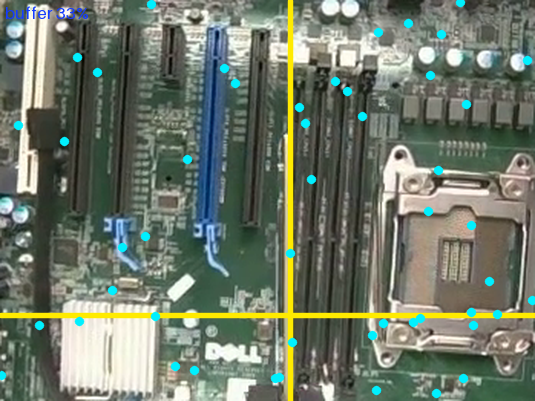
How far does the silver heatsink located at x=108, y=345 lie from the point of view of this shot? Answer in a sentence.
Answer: The depth is 273 millimetres.
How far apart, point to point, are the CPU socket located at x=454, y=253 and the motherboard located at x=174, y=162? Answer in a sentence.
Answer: I'd say 136 millimetres.
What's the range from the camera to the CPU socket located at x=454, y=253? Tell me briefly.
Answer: Looks like 279 millimetres.
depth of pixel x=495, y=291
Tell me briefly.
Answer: Maybe 277 millimetres.
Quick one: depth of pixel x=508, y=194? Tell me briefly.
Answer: 275 millimetres from the camera.
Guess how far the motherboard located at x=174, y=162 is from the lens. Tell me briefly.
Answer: Depth: 281 millimetres.
